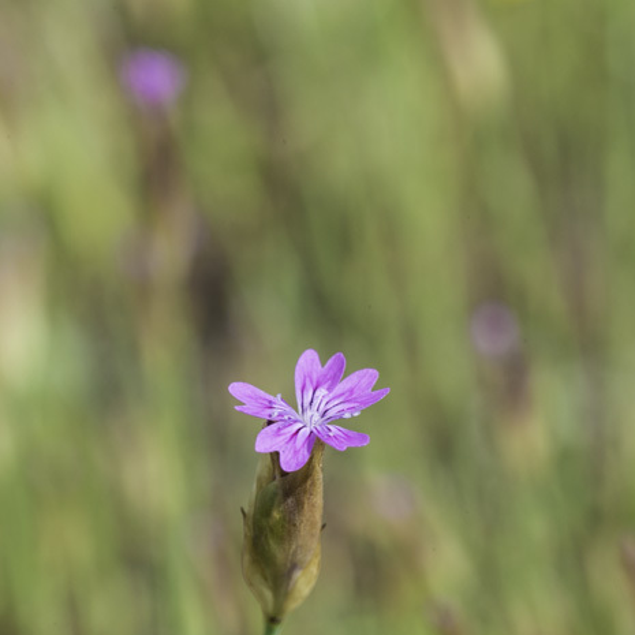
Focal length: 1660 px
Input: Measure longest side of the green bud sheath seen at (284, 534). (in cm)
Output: That's around 1.3 centimetres.
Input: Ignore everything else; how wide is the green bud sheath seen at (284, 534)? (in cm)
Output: That'd be about 0.5 centimetres.
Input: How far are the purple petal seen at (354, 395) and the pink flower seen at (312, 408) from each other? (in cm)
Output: Around 0.3 centimetres, point to point.
